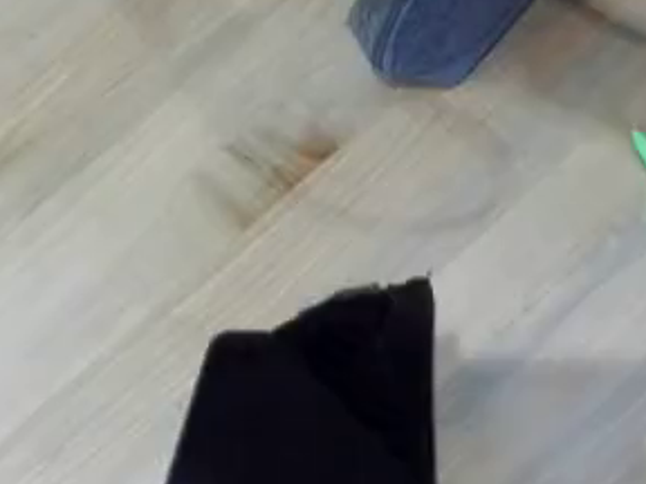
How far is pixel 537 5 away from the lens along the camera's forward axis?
464mm

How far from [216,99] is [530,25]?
18.7 cm

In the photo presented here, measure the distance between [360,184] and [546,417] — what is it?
6.43 inches

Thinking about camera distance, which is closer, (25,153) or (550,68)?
(550,68)

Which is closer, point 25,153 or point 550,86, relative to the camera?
point 550,86

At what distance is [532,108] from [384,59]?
0.296 feet

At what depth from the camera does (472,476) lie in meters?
0.420

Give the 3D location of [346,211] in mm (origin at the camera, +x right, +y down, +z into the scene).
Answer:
(14, -17, 459)

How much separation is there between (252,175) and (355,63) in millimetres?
88

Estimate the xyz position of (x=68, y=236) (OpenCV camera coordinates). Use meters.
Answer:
(-0.141, -0.003, 0.484)

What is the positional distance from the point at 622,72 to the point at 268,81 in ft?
0.671

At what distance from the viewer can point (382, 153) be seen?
18.22 inches

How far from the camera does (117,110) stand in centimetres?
49.4

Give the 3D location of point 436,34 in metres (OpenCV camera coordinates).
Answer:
(0.059, -0.108, 0.419)

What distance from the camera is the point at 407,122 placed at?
46.4 centimetres

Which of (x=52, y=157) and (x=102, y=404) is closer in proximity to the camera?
(x=102, y=404)

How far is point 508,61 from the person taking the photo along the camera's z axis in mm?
461

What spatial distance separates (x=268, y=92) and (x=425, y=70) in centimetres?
9.5

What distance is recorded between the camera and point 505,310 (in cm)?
43.4

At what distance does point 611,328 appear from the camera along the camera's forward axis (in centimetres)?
42.2

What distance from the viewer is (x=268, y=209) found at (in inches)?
18.40
